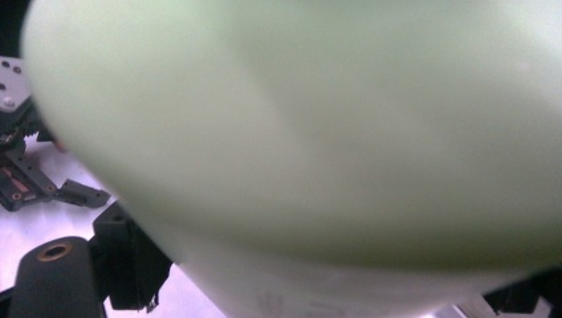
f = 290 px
Which of the spot at pixel (x=52, y=153) and the spot at pixel (x=27, y=192) is at the front, depth-wise?
Between the spot at pixel (x=52, y=153) and the spot at pixel (x=27, y=192), the one that comes first in depth is the spot at pixel (x=27, y=192).
What's the distance to the spot at pixel (x=17, y=215) from the camera position?
The spot at pixel (x=17, y=215) appears at a camera distance of 0.284 m.
How far would I have to move to get from the spot at pixel (x=172, y=277) to the spot at pixel (x=52, y=147) in a straight line?
The vector from the spot at pixel (x=172, y=277) to the spot at pixel (x=52, y=147) has a length of 0.230 m.
For this image, determine the depth of the spot at pixel (x=172, y=277).
The spot at pixel (x=172, y=277) is at a depth of 0.244 m.
From the spot at pixel (x=77, y=215), how far is the spot at pixel (x=27, y=192)?
A string stretched from the spot at pixel (x=77, y=215) to the spot at pixel (x=27, y=192) would measure 0.053 m.
